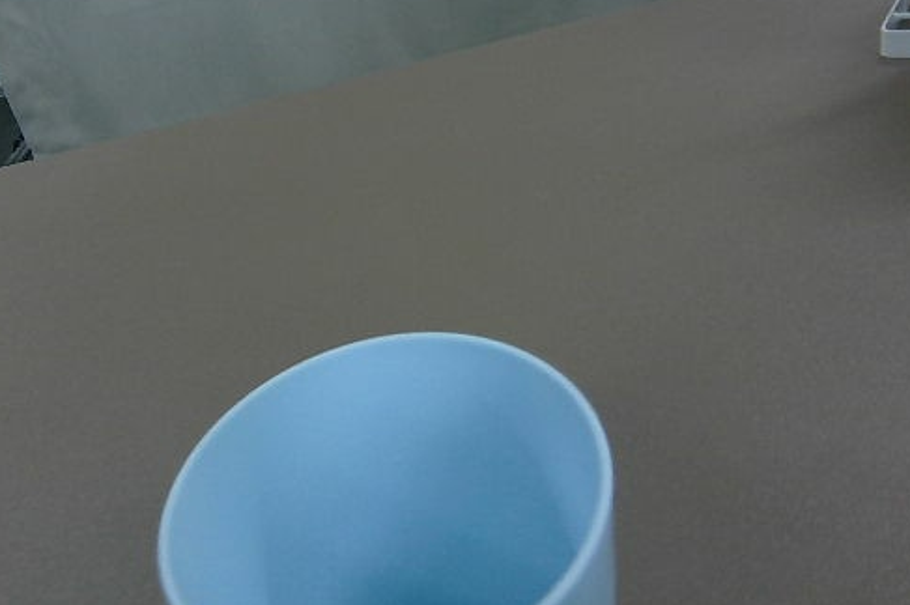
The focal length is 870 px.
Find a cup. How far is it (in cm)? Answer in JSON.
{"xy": [412, 486], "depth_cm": 18.4}
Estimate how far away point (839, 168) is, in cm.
34.3
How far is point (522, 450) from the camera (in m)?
0.167
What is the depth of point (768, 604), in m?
0.195
